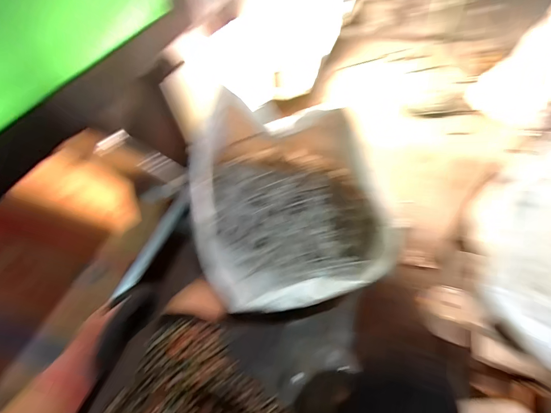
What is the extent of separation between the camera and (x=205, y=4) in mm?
1030

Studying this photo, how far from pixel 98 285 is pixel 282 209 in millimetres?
615

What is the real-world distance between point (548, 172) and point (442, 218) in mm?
957

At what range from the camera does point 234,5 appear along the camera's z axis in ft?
3.78

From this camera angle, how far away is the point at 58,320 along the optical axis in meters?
0.82

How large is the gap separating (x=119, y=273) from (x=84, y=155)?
1.444 feet

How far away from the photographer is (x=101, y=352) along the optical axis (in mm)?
391

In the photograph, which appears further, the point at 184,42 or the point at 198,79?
the point at 198,79

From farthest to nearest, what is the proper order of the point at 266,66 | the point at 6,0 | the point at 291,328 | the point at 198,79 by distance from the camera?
the point at 266,66 > the point at 198,79 > the point at 291,328 > the point at 6,0

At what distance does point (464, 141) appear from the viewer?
1.47 metres

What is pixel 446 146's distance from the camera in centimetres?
150.0

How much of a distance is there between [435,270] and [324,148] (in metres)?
0.64

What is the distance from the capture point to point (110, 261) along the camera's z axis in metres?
0.94

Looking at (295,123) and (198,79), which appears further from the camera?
(198,79)

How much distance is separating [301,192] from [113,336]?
2.533 feet

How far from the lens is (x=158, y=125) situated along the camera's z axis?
41.38 inches

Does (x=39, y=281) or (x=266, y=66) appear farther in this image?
(x=266, y=66)

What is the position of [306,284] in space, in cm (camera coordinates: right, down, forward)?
(8.5, 20.9, 78.8)

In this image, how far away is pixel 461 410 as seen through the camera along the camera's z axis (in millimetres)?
657

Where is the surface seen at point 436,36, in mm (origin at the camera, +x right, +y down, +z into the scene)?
(831, -879, 1479)

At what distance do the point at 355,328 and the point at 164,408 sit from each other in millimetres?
581

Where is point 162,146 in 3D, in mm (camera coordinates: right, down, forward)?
(-422, -227, 1100)

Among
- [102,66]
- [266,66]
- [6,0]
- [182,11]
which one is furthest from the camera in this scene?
[266,66]
